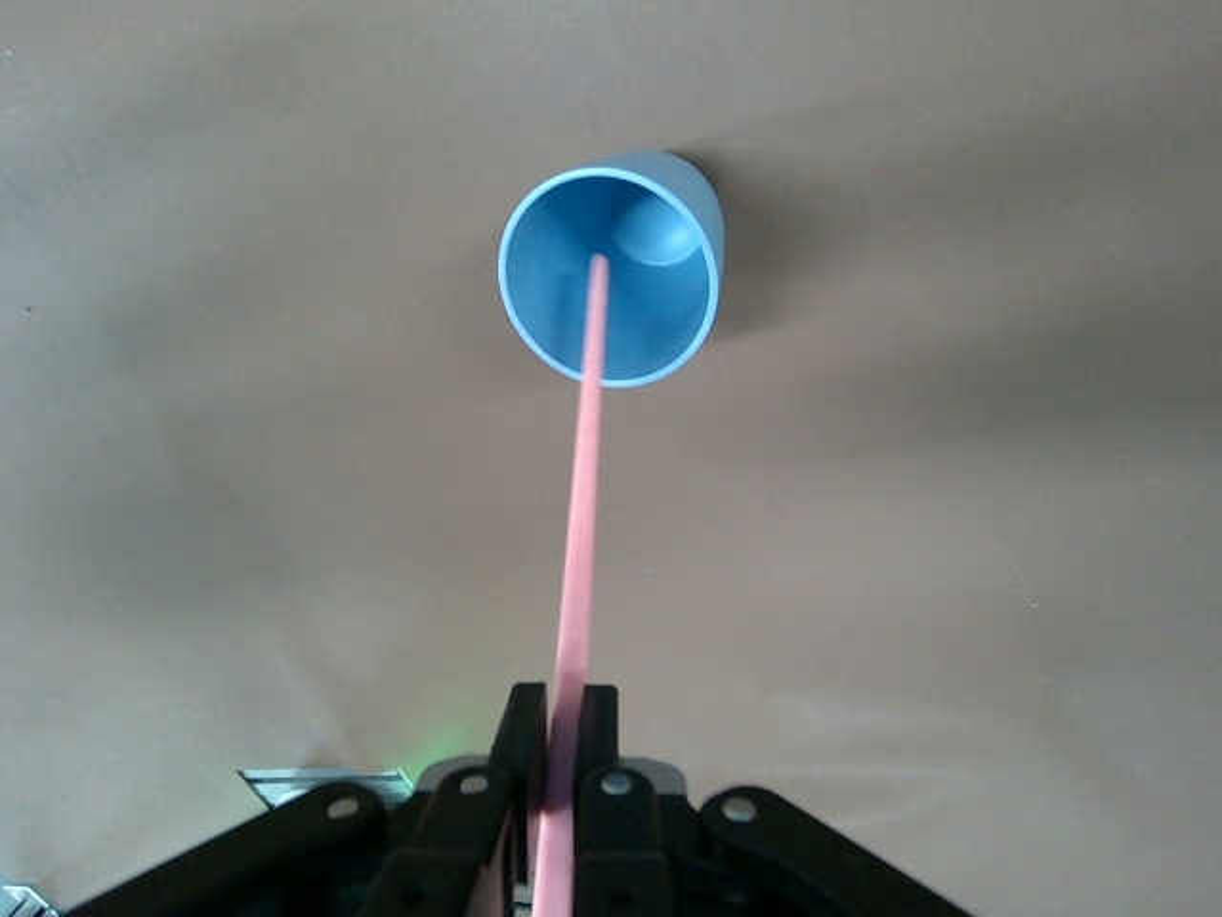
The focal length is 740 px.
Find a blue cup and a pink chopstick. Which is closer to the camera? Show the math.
Blue cup: pixel (634, 209), depth: about 33.7 cm
Pink chopstick: pixel (554, 864), depth: about 13.0 cm
Comparison: 13.0 < 33.7
Closer: pink chopstick
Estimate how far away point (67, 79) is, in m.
0.378
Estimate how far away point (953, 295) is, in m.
0.334
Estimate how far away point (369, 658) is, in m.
0.567
